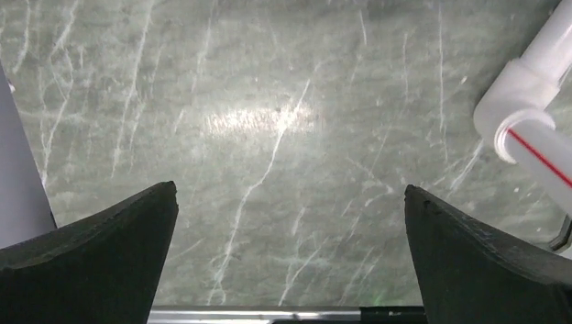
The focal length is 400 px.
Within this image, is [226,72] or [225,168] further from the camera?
[225,168]

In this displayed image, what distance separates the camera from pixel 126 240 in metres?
0.112

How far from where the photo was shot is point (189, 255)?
0.331 metres

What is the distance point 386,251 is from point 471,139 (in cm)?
11.2

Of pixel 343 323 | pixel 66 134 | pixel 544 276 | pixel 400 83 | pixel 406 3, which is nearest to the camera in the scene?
pixel 544 276

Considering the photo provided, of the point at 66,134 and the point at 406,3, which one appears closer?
the point at 406,3

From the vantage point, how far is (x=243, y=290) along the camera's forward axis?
0.346 metres

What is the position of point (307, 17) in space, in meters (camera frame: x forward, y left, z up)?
(0.238, -0.013, 0.088)

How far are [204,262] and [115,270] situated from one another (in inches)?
9.24

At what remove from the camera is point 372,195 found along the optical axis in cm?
29.4

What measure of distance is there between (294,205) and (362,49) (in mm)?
125

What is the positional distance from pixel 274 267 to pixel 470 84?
206 millimetres

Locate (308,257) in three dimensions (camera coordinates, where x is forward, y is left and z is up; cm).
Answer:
(32.5, -1.9, -7.7)

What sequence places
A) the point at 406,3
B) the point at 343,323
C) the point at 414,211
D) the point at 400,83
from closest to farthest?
the point at 414,211, the point at 406,3, the point at 400,83, the point at 343,323

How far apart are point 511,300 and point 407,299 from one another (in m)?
0.292

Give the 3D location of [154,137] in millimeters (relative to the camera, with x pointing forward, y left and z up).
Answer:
(282, 92, 18)

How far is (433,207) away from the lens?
0.377 feet

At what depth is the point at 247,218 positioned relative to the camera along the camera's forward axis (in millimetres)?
310

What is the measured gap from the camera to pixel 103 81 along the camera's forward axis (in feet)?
0.870

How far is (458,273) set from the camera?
0.096 metres

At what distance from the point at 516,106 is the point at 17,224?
36.0 centimetres

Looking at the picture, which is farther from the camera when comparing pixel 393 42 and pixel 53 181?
pixel 53 181

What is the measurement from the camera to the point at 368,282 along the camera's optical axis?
334 millimetres
